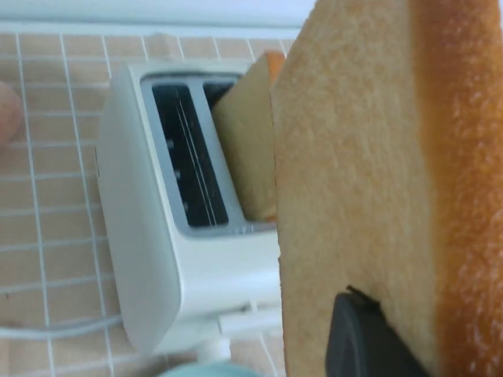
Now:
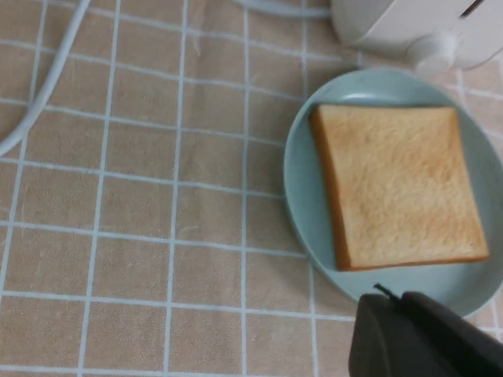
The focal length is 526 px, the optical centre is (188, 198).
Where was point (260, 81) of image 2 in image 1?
out of view
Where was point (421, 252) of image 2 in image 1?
out of view
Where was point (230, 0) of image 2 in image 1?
[32, 339]
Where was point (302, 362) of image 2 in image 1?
out of view
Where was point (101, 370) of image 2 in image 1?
out of view
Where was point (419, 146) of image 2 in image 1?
out of view
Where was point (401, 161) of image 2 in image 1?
out of view
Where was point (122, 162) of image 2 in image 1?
out of view
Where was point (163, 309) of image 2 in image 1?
out of view
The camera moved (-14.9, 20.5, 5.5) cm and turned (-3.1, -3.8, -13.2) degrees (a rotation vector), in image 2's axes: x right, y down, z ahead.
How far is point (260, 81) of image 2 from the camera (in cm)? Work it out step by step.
Same point in image 1: out of view, so can't triangulate
Estimated depth ≈ 37.8 cm
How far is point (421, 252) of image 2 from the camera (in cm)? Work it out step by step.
Same point in image 1: out of view, so can't triangulate
Estimated depth ≈ 34.4 cm
